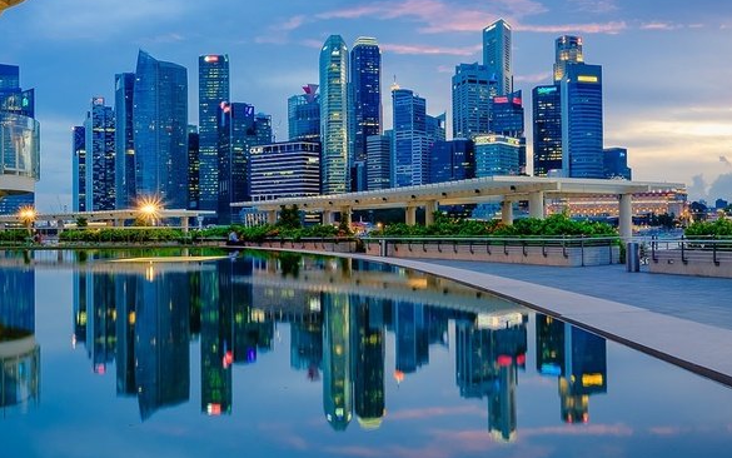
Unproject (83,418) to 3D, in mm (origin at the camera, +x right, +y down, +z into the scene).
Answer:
(-2515, 1741, 8517)

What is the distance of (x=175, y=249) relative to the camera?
61084 millimetres

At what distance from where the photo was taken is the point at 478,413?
804 cm

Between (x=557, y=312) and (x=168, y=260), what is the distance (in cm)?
3052

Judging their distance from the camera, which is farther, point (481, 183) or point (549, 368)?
point (481, 183)

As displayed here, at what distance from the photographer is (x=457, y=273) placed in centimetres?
2766

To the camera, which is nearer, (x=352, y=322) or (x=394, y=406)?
(x=394, y=406)

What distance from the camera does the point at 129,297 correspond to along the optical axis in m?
22.0

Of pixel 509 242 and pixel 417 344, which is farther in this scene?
pixel 509 242

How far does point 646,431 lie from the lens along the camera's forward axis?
22.6 ft

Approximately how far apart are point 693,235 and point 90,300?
16.2 metres

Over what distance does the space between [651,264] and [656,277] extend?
180 centimetres

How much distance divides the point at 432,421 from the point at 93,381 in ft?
14.9

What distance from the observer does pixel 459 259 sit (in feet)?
124

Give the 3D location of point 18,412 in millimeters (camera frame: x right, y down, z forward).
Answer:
(-3168, 1716, 8818)

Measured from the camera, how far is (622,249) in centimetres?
3201

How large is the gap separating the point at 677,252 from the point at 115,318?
51.2 ft

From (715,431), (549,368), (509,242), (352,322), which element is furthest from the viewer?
(509,242)

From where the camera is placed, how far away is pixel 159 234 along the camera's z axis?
261ft

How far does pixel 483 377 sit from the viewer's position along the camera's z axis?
9.90 m

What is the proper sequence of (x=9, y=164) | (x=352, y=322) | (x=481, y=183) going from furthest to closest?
(x=481, y=183), (x=9, y=164), (x=352, y=322)

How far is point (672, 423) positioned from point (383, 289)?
1623cm

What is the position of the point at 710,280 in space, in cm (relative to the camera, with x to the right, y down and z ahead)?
(921, 143, 2126)
